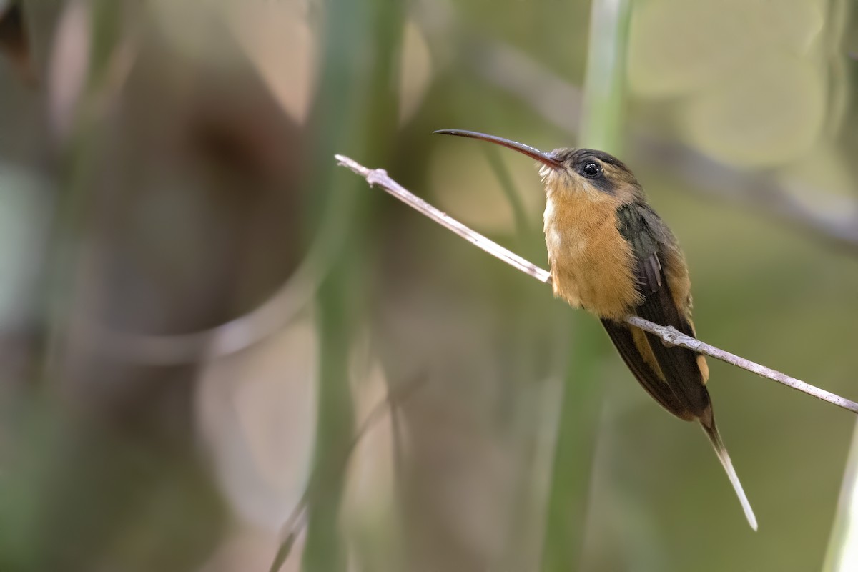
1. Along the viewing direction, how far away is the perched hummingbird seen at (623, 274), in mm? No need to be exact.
188
